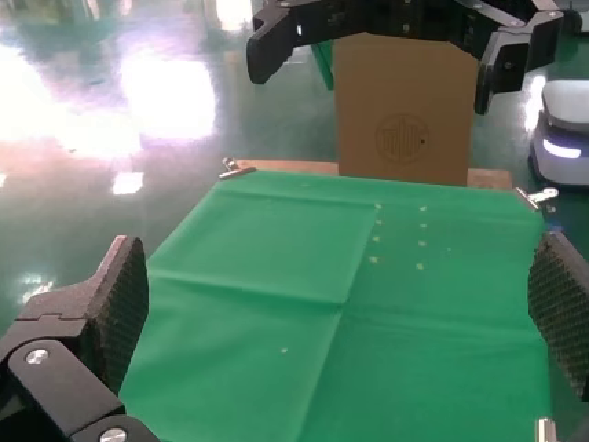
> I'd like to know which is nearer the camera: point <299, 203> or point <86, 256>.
Point <299, 203>, by the look of it.
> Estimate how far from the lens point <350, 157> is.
Estimated at 1.71 m.
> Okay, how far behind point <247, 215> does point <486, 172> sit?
Something like 1.24 m.
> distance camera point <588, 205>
The camera is 2.09 m from point <588, 205>.
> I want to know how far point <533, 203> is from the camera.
I'd estimate 1.01 m.
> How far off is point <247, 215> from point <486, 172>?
Looks like 1.48 m.
